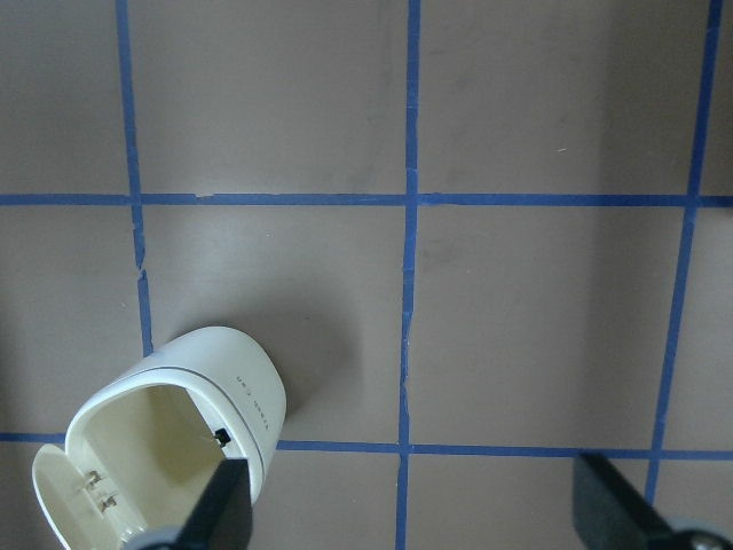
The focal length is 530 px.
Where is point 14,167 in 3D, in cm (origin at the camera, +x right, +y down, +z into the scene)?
(-31.8, -9.2, 46.6)

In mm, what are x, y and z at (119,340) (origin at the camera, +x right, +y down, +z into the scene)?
(-240, 66, 500)

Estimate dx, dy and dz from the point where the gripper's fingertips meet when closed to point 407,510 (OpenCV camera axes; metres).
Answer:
(0.023, 0.177, 0.365)

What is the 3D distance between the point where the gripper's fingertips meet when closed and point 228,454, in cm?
24.9

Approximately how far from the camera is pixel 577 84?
0.43 m

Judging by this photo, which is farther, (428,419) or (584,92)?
(428,419)

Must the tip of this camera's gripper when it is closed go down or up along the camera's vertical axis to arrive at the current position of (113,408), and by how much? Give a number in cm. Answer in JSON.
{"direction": "down", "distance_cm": 4.8}

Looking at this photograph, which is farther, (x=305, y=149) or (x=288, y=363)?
(x=288, y=363)

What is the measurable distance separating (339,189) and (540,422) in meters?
0.28

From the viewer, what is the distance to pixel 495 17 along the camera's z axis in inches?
16.60

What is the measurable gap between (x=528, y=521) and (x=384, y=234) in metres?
0.32

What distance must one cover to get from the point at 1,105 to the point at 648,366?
0.61 metres

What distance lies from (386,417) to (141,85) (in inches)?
14.42

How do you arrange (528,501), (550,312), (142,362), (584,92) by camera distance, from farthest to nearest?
1. (528,501)
2. (550,312)
3. (584,92)
4. (142,362)

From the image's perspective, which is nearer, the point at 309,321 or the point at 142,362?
the point at 142,362

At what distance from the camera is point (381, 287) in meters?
0.48

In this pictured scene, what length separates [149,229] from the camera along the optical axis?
1.555 feet

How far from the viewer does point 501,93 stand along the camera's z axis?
0.43 metres

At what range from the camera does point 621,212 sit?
0.45m

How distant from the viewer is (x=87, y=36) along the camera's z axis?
0.44 m

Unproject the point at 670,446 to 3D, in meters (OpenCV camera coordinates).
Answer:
(0.279, 0.164, 0.496)

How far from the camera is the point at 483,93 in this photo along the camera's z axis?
0.43 meters

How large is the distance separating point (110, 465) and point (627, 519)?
0.38 metres

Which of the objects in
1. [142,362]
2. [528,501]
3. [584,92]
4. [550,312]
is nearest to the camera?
[142,362]

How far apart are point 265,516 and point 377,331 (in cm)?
22.8

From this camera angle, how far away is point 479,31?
1.392ft

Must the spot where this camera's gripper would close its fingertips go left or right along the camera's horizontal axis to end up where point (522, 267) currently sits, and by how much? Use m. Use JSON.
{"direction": "right", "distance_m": 0.121}
